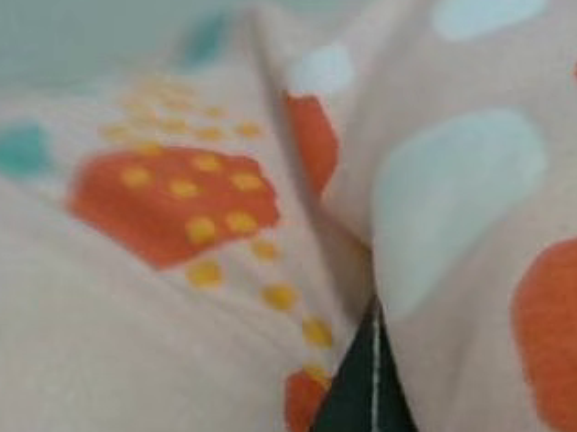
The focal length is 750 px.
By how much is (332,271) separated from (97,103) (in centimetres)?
5.1

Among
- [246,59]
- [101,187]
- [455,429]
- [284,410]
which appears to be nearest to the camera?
[455,429]

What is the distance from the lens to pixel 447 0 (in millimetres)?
110

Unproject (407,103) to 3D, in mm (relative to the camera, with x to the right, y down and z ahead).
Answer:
(16, -15, 101)

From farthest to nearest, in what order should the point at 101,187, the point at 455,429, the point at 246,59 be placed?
the point at 246,59
the point at 101,187
the point at 455,429

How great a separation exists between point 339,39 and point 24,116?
2.09 inches

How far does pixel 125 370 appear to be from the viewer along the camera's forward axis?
0.082 m

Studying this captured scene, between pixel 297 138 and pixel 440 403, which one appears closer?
pixel 440 403

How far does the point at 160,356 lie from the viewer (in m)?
0.086

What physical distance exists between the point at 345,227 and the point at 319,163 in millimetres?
11

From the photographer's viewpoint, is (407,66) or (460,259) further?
(407,66)

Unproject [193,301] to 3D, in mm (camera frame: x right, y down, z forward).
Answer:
(-12, 11, 97)

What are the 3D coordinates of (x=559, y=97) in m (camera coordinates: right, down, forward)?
(0.028, -0.012, 0.074)

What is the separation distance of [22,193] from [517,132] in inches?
2.66

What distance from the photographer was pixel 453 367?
68 millimetres

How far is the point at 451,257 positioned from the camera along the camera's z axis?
0.238ft

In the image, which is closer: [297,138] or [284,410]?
[284,410]

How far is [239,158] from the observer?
12.5cm

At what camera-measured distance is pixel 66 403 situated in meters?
0.077

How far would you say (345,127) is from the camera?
0.383ft

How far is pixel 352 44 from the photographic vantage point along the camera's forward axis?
0.411 feet
